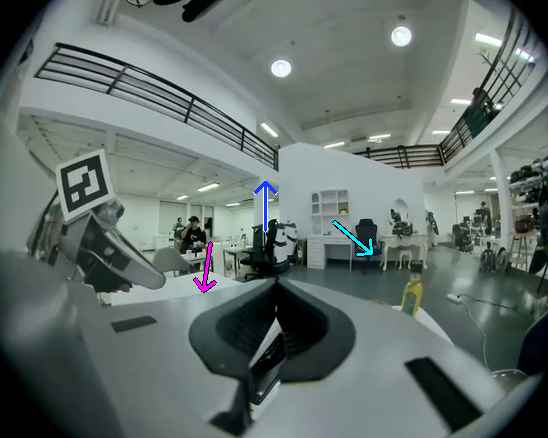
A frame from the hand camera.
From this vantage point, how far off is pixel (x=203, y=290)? It's about 0.61 metres away.
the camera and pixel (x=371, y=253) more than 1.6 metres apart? Yes.
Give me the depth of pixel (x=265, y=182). Its depth is about 3.78 metres.
